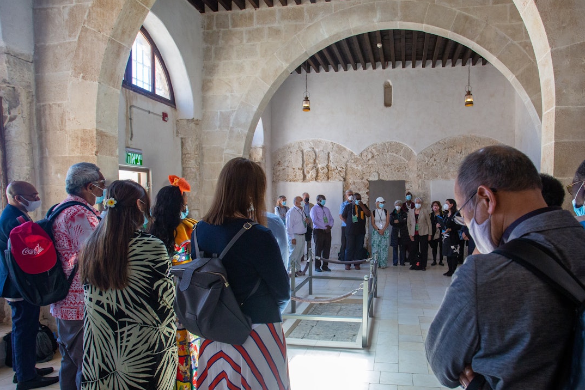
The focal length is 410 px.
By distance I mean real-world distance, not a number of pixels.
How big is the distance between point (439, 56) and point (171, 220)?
913 centimetres

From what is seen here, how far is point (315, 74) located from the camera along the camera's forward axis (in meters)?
11.2

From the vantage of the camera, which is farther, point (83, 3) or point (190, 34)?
point (190, 34)

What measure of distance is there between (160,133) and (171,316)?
17.0 ft

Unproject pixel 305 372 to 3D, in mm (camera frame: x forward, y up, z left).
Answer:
(3574, -1576, -114)

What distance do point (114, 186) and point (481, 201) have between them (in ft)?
5.42

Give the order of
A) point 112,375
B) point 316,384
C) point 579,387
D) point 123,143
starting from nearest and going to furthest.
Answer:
point 579,387
point 112,375
point 316,384
point 123,143

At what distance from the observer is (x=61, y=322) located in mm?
2544

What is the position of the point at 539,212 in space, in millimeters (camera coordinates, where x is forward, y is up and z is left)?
(982, -42, -605)

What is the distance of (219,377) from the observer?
70.1 inches

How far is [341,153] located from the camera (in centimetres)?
1105

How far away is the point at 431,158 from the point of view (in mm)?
10480

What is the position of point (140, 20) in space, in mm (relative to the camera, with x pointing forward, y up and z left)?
(4071, 1737, 1508)

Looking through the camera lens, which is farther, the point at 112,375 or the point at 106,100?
the point at 106,100

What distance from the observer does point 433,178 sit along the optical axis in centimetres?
1045

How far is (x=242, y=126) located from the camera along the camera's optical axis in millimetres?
7280

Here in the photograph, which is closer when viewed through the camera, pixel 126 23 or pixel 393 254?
pixel 126 23

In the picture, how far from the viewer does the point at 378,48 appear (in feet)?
31.6

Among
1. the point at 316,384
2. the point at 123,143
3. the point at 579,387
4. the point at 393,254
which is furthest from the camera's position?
the point at 393,254

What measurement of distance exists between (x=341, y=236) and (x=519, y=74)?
5738 millimetres

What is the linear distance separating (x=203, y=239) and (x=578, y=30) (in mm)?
3136

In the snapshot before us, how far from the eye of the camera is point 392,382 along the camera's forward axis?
11.1 ft

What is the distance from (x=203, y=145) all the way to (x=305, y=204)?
3.27 m
